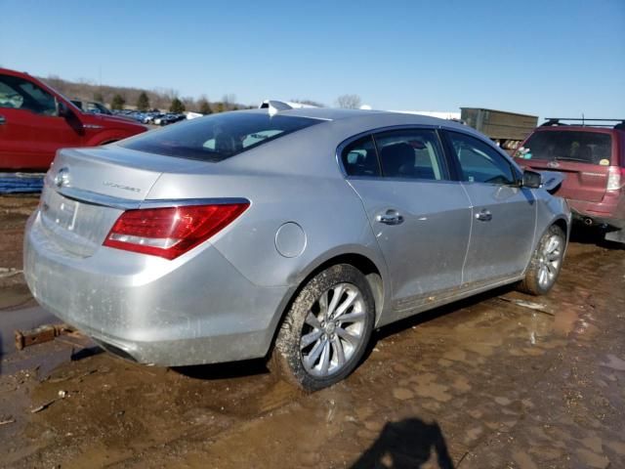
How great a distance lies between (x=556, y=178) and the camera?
5793mm

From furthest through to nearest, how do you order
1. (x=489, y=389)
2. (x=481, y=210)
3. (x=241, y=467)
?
(x=481, y=210)
(x=489, y=389)
(x=241, y=467)

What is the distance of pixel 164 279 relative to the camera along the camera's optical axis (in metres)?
2.52

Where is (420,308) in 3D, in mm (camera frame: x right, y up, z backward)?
(748, -511, -3869)

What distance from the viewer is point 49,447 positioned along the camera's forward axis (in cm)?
259

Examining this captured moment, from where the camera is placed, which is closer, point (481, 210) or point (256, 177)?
point (256, 177)

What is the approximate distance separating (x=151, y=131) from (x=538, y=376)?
3.11m

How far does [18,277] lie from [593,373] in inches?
184

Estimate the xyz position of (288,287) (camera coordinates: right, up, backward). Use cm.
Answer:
(-12, -28, -289)

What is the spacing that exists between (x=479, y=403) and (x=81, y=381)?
2.33 m

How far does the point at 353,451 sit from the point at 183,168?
161 centimetres

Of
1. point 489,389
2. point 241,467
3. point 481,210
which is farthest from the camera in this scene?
point 481,210

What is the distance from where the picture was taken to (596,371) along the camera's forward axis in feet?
12.9

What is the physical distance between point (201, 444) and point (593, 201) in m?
6.68

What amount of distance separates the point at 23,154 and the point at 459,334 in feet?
22.0

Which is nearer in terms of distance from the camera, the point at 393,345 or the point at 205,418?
the point at 205,418

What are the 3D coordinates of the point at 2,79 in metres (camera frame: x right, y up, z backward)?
(-4.36, 2.18, -7.85)

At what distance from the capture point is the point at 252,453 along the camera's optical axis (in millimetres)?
2650

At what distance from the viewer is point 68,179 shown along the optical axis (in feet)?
9.76

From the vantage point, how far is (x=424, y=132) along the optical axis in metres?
4.02

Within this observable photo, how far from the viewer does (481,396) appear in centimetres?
342

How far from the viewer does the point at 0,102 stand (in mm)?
7855

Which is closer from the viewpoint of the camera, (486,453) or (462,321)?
(486,453)
